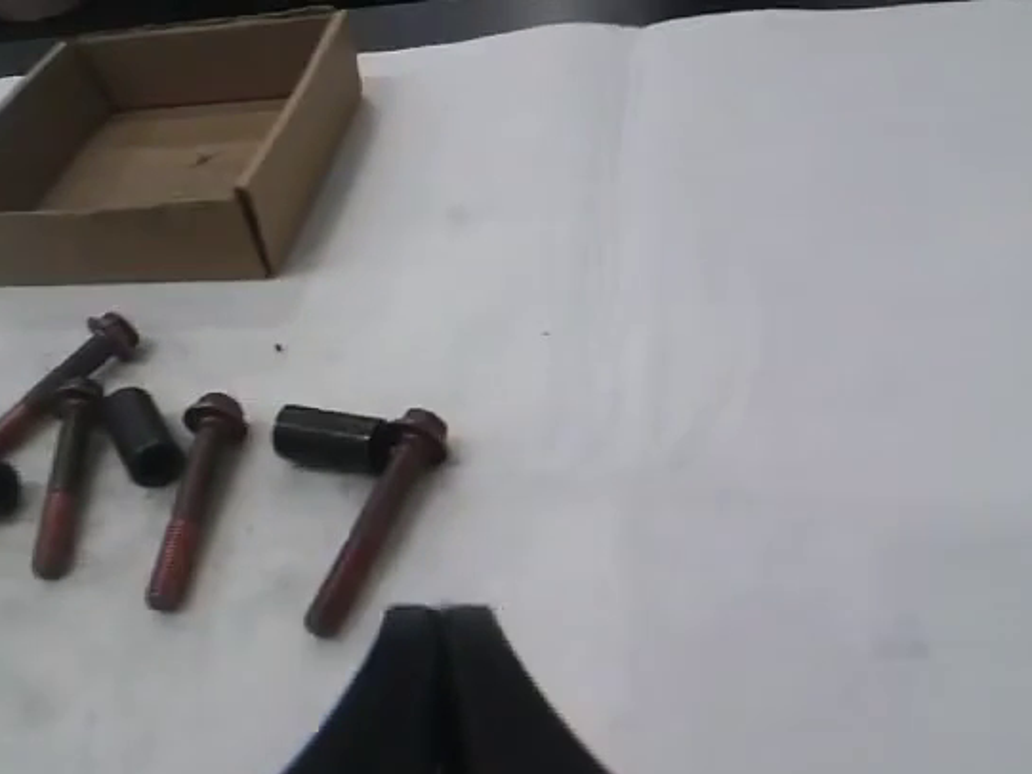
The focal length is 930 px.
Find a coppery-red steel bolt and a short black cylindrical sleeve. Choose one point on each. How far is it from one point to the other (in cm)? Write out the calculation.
Coppery-red steel bolt: at (374, 525), depth ≈ 26.3 cm
Short black cylindrical sleeve: at (329, 435), depth ≈ 28.2 cm
Gap in the image plane ≈ 2.9 cm
Depth gap = 28.2 − 26.3 = 1.9 cm
Distance = √(gap in the image plane² + depth gap²) = √(2.9² + 1.9²) = 3.5 cm
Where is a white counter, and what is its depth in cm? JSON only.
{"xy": [784, 286], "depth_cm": 31.7}
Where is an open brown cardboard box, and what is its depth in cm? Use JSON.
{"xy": [81, 241], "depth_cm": 36.9}
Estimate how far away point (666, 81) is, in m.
0.428
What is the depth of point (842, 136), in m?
0.375
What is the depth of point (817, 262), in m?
0.323
